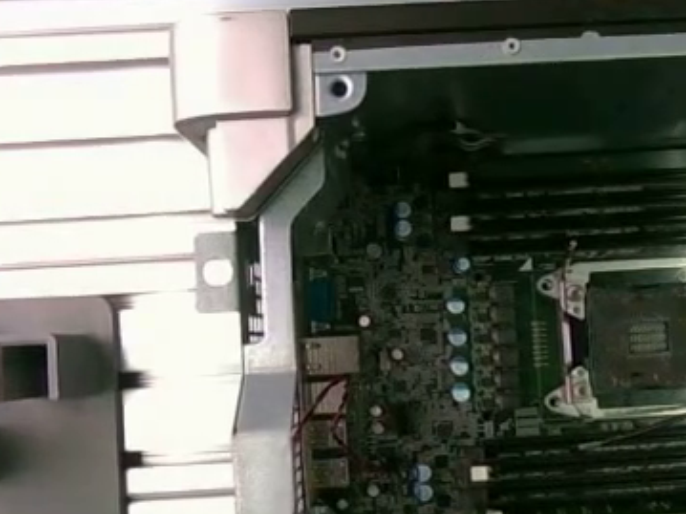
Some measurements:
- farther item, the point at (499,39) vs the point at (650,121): The point at (650,121)
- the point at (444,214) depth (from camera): 36.2 centimeters
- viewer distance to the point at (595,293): 35.0 centimeters
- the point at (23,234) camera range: 40.3 centimeters
